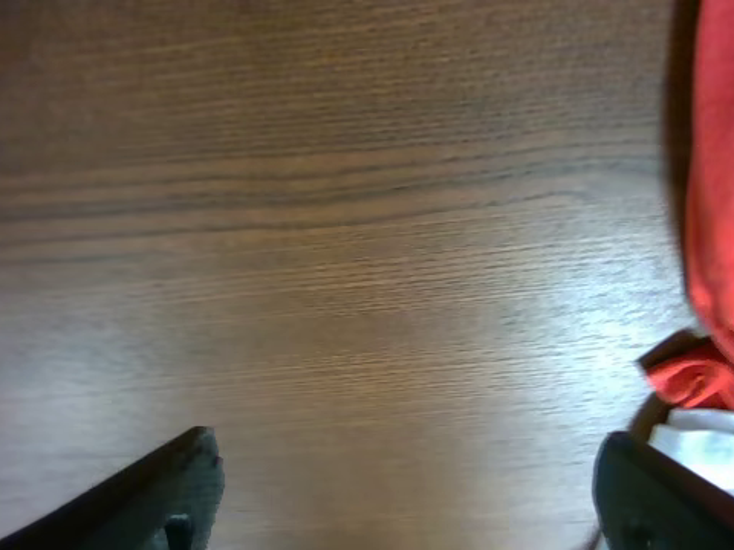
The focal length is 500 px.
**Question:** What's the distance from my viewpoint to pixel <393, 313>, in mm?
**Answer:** 212 mm

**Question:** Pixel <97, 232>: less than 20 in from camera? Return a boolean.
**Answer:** true

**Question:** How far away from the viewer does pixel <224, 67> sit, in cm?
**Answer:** 17.1 cm

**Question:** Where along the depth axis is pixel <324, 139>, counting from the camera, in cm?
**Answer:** 18.0 cm

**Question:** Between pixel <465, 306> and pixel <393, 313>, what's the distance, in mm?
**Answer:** 31 mm

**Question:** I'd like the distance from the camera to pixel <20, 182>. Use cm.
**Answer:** 19.6 cm

